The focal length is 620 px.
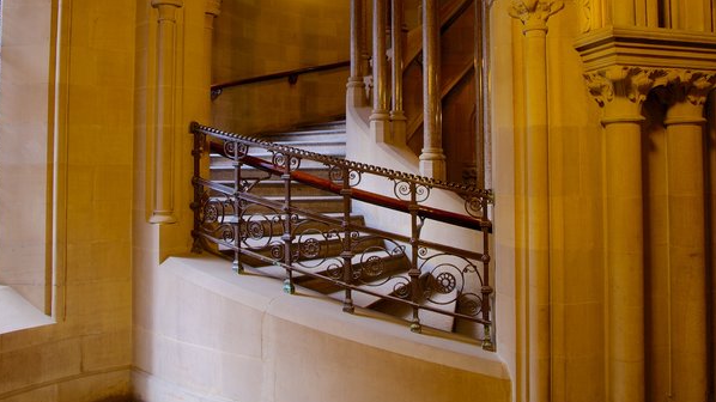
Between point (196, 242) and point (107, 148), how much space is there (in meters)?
0.91

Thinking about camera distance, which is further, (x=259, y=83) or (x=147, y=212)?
(x=259, y=83)

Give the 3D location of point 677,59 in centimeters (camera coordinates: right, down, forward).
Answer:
(148, -66, 282)

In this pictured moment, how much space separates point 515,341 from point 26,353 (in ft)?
10.0

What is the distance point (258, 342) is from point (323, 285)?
731 millimetres

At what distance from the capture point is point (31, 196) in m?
4.19

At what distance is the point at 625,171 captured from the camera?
2920mm

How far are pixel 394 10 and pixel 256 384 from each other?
448cm

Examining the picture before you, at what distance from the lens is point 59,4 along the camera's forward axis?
4.12 m

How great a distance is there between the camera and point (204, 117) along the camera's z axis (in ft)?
14.7

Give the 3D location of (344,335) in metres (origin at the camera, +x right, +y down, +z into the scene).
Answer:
(-0.07, 0.73, 3.44)

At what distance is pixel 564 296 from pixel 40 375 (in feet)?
10.9

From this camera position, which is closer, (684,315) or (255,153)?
(684,315)

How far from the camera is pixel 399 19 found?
673 cm

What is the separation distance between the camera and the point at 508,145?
3.14 m

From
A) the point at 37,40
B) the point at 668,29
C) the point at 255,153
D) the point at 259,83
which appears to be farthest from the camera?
the point at 259,83

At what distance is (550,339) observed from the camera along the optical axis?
9.97 feet

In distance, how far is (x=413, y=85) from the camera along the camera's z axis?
7504 millimetres

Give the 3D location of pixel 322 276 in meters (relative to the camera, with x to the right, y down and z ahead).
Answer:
(-0.21, 0.45, 3.79)

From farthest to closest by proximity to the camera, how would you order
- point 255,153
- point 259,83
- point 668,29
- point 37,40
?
point 259,83 > point 255,153 > point 37,40 > point 668,29

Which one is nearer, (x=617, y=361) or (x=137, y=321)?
(x=617, y=361)

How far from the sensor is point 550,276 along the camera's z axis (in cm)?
303

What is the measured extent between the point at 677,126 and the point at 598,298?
915 mm
